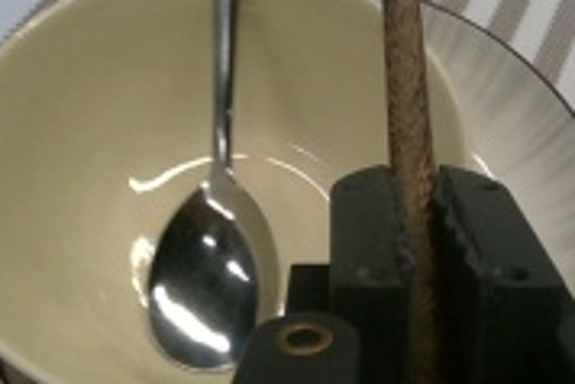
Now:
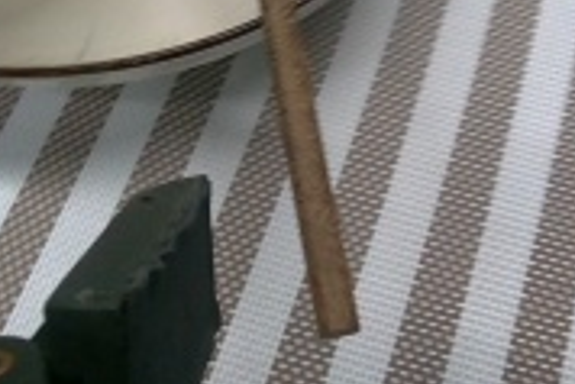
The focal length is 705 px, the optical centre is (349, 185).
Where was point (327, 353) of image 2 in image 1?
out of view
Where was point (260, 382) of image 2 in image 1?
out of view
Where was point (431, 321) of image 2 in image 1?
out of view
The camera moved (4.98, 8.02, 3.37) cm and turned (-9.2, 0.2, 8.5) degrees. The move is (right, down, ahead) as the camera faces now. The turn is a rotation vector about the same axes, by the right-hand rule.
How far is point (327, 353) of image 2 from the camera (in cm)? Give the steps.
Match in image 1: out of view, so can't triangulate
Depth by eye: about 14.5 cm
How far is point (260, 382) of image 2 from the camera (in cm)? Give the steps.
Match in image 1: out of view, so can't triangulate
Depth by eye: about 14.3 cm
